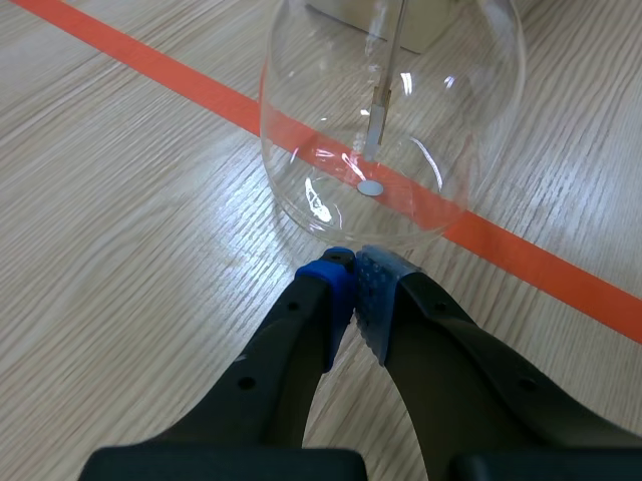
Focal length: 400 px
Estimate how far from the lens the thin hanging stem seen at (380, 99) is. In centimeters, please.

21.8 centimeters

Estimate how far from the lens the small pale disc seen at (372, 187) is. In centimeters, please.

18.8 centimeters

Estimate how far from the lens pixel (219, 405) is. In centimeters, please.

6.2 centimeters

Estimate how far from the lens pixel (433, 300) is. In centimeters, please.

9.3 centimeters

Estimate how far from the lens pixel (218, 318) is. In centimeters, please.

15.6 centimeters

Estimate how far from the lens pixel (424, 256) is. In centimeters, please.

17.2 centimeters

